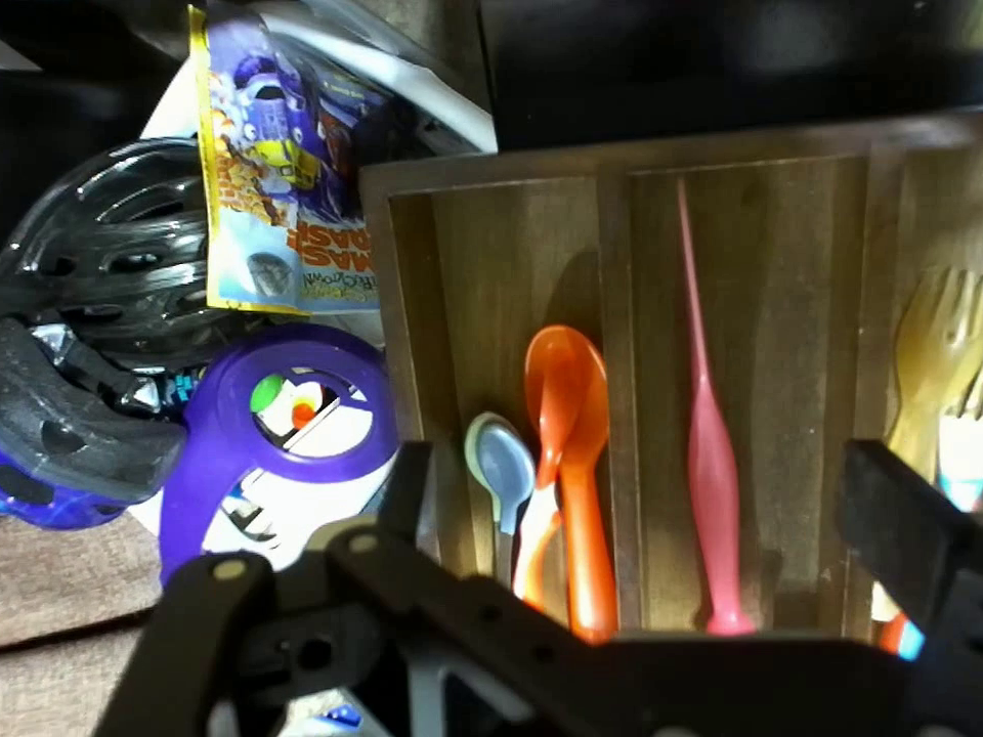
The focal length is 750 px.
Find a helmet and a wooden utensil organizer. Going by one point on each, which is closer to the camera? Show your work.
Helmet: at (100, 267), depth ≈ 64.2 cm
Wooden utensil organizer: at (523, 239), depth ≈ 26.2 cm
Depths: 26.2 < 64.2
Closer to the camera: wooden utensil organizer
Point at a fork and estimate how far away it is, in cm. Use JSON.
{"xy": [979, 418], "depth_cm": 24.8}
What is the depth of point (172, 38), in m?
0.716
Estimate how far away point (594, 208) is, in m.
0.254
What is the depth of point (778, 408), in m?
0.263
